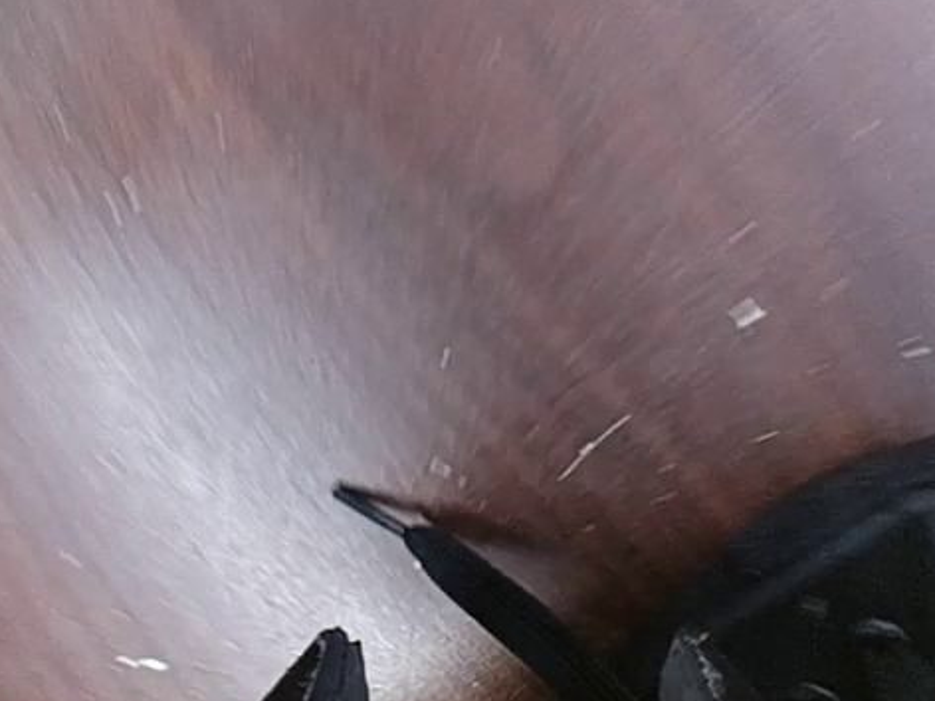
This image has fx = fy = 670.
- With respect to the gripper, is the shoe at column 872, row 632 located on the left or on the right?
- Easy: right.
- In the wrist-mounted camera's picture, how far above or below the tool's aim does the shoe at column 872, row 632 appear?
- Roughly 0.6 cm down.
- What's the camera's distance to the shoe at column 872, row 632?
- 9.7 cm, roughly.
